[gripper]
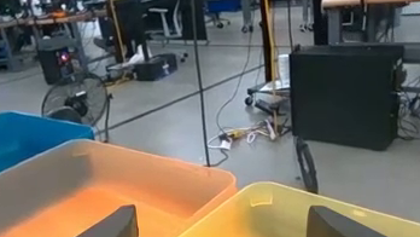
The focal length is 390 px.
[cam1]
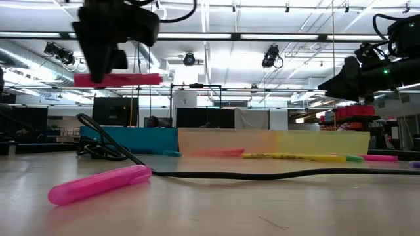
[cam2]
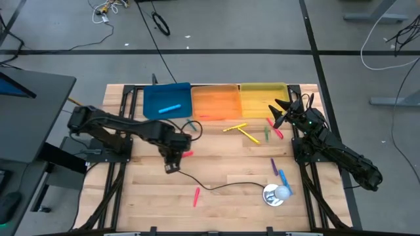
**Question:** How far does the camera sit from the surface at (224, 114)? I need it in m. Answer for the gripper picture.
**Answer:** 3.39 meters.

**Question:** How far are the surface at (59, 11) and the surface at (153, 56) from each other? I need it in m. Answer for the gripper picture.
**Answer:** 1.39 meters.

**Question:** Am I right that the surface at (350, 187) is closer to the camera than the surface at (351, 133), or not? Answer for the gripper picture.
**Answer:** Yes.

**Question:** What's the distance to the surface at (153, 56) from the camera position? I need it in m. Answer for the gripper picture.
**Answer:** 5.55 meters.

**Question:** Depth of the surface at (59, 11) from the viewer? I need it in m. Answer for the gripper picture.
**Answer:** 5.31 meters.

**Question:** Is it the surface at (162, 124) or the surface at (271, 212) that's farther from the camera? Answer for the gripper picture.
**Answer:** The surface at (162, 124).

